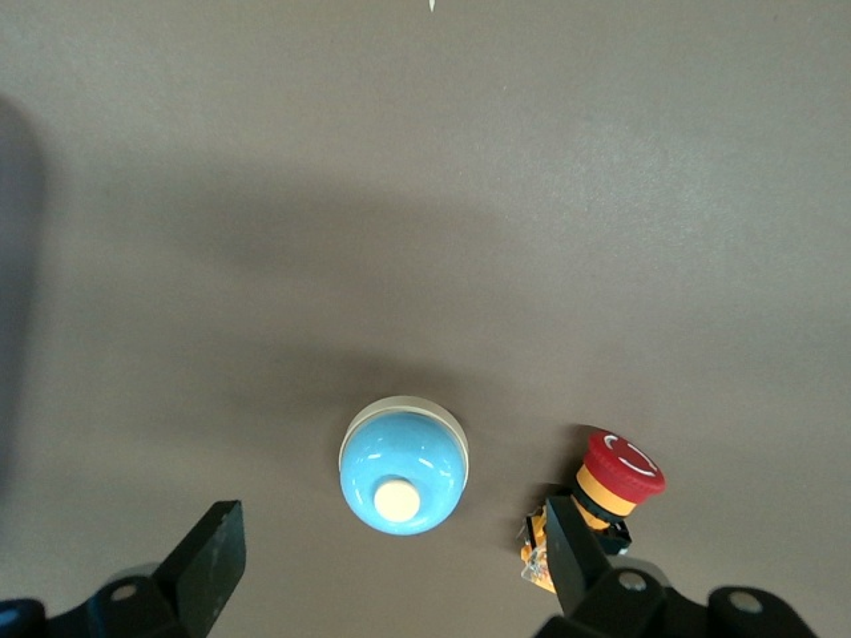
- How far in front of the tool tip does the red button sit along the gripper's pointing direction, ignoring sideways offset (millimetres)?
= 58
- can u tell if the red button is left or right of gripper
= right
